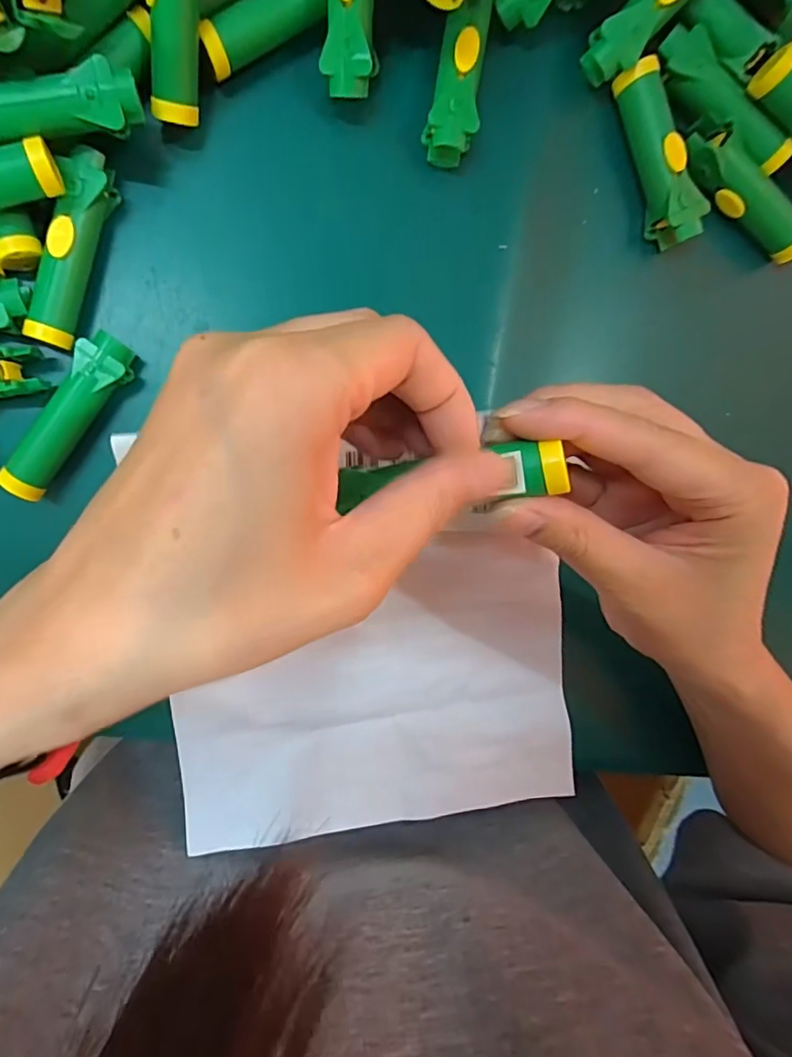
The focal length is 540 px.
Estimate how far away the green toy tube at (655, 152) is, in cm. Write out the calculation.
Edges: (623, 71), (684, 240)
Real size ≈ 8.7 cm
Size in pixels = √((684 − 623)² + (240 − 71)²) = 180 px
Distance from the camera = focal length × real size ÷ size in pixels = 540 × 8.7 ÷ 180 = 26.1 cm
